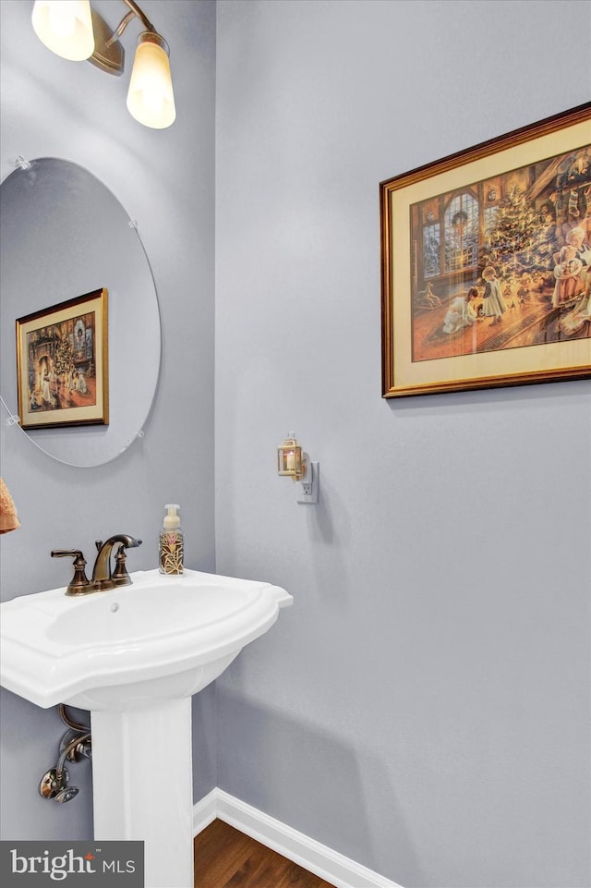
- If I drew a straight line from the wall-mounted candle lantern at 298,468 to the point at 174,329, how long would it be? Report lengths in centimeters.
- 43.3 centimeters
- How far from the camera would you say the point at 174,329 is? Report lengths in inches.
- 54.3 inches
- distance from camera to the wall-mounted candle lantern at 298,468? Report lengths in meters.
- 1.279 meters
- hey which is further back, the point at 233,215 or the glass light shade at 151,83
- The point at 233,215
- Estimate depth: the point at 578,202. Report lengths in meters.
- 1.003 meters
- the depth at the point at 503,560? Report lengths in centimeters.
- 106.7 centimeters
